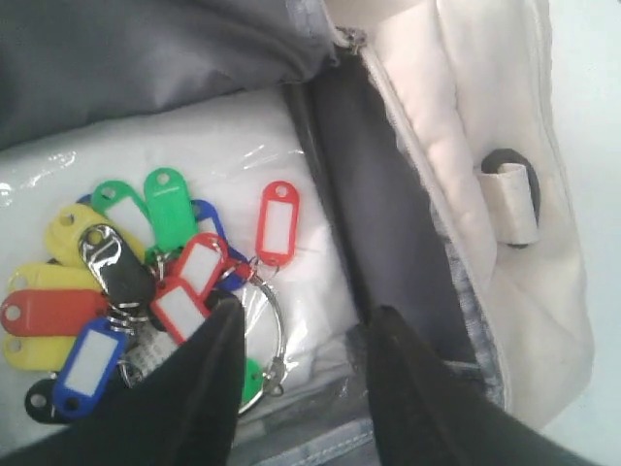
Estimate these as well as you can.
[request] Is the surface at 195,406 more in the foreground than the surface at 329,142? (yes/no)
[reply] yes
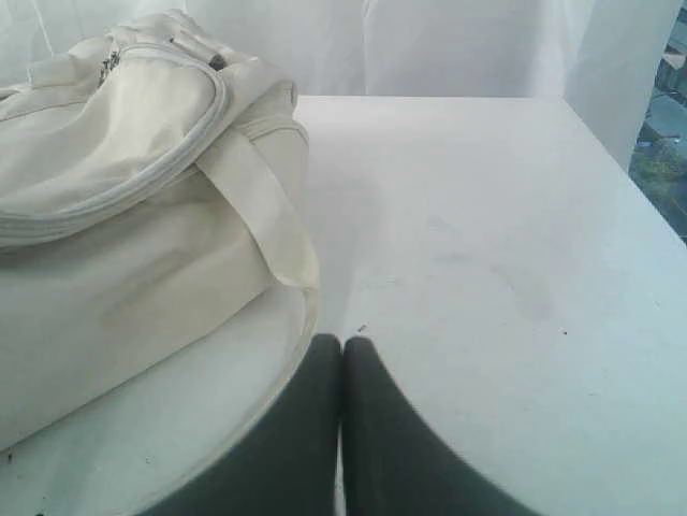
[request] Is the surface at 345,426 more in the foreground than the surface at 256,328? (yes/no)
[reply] yes
